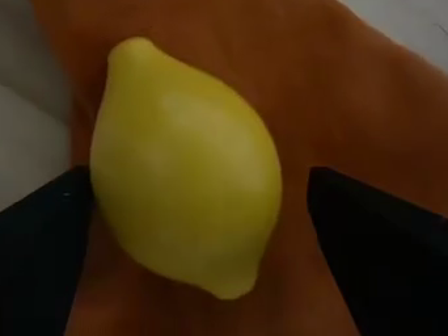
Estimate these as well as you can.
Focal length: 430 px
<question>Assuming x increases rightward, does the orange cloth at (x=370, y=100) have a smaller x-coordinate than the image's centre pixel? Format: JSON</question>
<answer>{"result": "no"}</answer>
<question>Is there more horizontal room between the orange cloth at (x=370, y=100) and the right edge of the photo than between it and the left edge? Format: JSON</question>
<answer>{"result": "no"}</answer>
